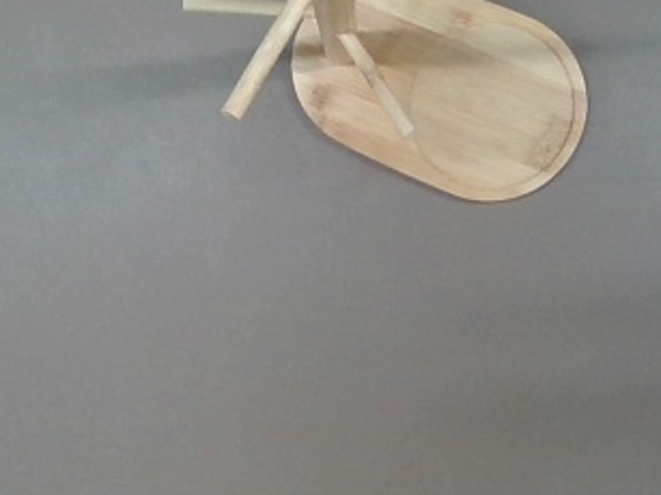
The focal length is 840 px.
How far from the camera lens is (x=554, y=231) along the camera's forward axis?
626mm

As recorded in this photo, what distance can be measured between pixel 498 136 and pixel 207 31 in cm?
22.9

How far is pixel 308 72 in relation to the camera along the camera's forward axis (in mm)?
618

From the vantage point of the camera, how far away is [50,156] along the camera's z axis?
0.64 m

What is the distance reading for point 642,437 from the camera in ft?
2.06

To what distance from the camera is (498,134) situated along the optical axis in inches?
24.20

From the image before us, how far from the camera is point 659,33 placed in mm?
617

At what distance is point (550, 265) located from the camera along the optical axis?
627 millimetres

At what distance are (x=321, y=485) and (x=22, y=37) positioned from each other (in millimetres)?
413

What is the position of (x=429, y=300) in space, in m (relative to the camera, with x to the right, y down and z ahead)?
(0.074, 0.040, 0.631)

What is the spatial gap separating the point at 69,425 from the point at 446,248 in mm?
324

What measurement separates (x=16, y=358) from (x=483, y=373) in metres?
0.36

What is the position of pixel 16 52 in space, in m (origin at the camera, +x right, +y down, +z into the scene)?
(-0.240, -0.148, 0.636)

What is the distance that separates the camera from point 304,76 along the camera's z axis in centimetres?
61.8

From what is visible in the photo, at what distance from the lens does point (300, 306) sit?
0.64 metres

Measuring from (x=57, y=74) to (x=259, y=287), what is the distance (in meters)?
0.22

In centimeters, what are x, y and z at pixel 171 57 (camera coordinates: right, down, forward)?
(-12.0, -14.3, 63.2)

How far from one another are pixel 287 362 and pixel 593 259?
24.2 centimetres
